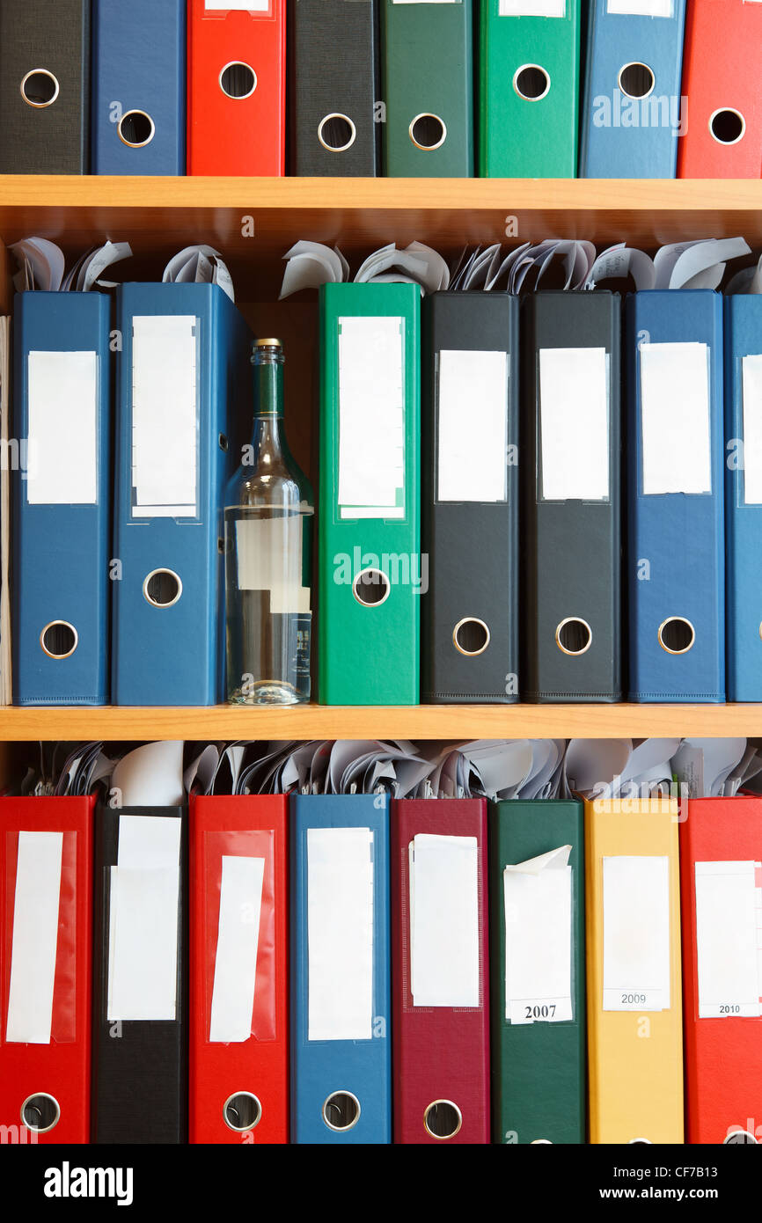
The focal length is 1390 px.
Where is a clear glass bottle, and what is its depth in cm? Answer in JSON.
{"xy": [267, 552], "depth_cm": 110.5}
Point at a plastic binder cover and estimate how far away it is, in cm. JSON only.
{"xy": [370, 497], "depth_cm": 106.1}
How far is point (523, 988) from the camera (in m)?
1.081
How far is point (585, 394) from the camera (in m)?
1.070
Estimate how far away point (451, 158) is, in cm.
106.4
